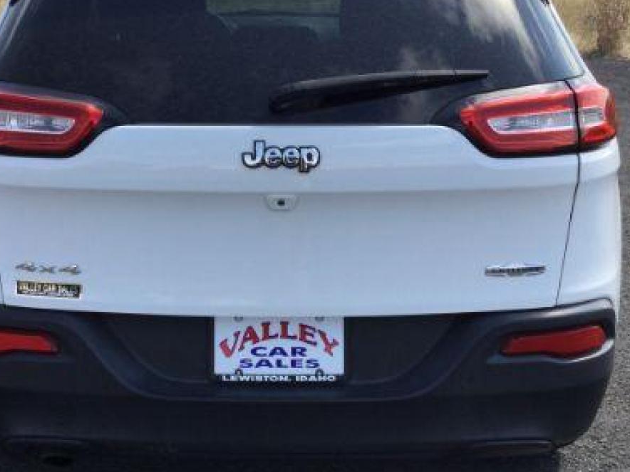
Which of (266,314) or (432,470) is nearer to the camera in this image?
(266,314)

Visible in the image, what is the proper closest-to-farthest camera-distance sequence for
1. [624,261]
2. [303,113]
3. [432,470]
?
[303,113]
[432,470]
[624,261]

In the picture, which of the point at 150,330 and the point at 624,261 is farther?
the point at 624,261

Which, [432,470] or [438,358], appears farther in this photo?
[432,470]

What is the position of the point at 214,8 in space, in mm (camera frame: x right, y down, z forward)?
(-264, -603, 2697)

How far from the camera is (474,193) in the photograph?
8.32ft

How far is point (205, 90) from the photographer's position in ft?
8.24

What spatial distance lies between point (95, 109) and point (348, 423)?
1.00 meters

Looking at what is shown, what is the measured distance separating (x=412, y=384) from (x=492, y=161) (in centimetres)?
58

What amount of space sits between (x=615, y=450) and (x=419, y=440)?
48.1 inches

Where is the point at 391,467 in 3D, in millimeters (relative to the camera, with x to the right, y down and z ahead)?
(251, 763, 3456)

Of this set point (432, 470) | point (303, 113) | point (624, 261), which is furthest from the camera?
point (624, 261)

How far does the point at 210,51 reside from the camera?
2565 mm

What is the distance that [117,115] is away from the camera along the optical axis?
8.15 ft

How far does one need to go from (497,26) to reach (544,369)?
0.89 meters

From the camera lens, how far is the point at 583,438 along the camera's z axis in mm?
3673

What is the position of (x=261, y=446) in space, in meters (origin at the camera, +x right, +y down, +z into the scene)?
(-0.14, 0.53, 2.63)

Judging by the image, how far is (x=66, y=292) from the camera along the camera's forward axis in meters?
2.56

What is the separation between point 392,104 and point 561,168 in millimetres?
458

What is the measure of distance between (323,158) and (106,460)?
153 centimetres

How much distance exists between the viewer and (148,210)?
2511 millimetres

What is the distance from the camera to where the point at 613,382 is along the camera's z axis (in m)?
4.15

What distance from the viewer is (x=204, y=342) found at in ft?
8.48
